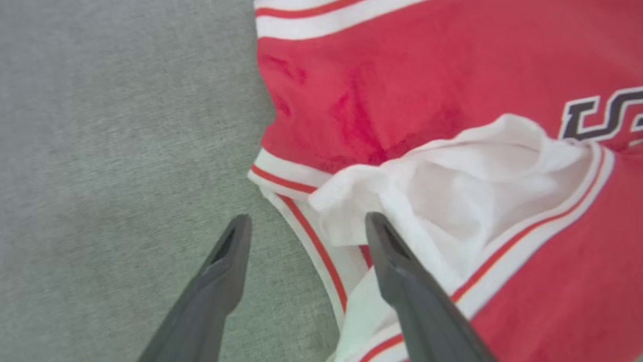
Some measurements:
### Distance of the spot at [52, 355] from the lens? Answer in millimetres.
about 138 mm

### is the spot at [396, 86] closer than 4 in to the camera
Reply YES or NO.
NO

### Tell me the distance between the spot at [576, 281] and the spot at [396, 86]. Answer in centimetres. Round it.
about 13 cm

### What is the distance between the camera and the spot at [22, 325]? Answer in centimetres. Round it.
about 14 cm

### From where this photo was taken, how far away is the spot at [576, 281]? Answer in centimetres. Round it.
about 14 cm

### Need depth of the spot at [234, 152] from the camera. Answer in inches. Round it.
about 6 in

